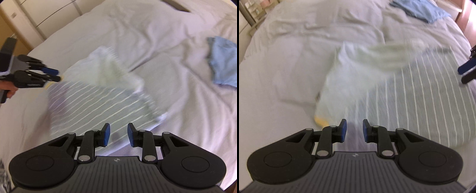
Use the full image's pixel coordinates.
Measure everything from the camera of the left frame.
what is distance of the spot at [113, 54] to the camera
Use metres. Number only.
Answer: 0.339
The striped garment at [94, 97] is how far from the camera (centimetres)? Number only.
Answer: 27.1
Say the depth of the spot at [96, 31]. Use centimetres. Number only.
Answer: 48.1
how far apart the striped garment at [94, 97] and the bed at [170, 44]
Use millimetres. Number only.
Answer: 282
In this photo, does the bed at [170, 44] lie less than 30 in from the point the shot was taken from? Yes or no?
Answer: Yes.
